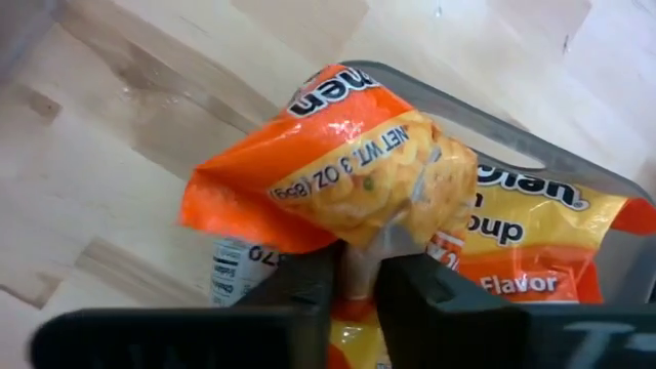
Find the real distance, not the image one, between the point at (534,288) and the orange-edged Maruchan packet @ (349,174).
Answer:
Somewhere around 2.9 in.
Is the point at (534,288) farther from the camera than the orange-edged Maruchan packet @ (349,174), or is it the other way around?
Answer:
The more distant is the point at (534,288).
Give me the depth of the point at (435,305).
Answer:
That's 2.4 in.
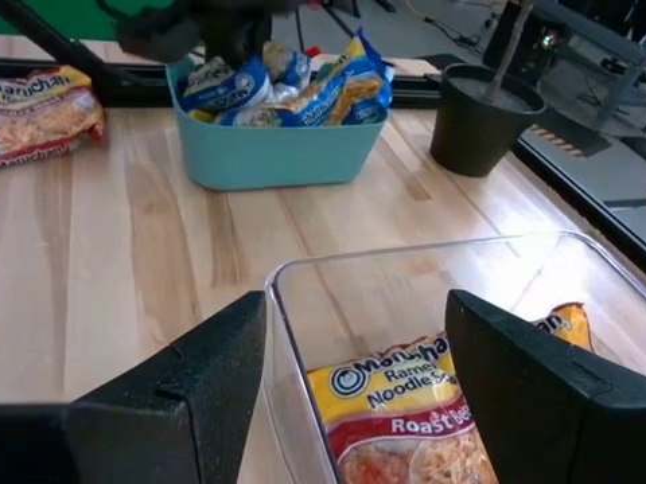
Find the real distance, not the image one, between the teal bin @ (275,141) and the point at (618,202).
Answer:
Somewhere around 93.7 in.
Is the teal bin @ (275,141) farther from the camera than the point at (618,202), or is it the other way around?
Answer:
The more distant is the point at (618,202).
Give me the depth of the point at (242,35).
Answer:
That's 13.6 in.
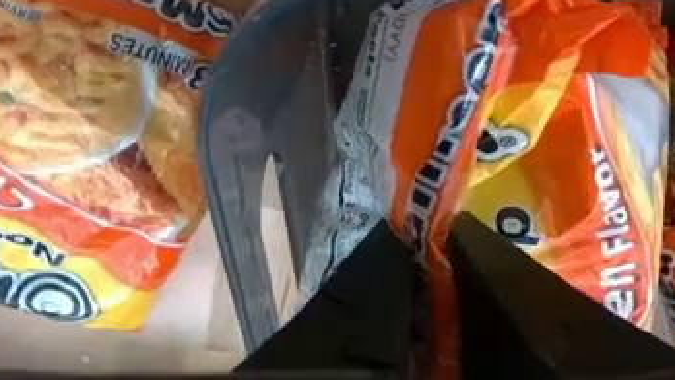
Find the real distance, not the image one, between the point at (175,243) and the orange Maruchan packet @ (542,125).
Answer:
Somewhere around 4.0 in.
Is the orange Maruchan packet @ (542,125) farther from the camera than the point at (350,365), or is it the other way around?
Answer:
The more distant is the orange Maruchan packet @ (542,125).
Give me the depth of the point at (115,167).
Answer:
That's 5.7 in.
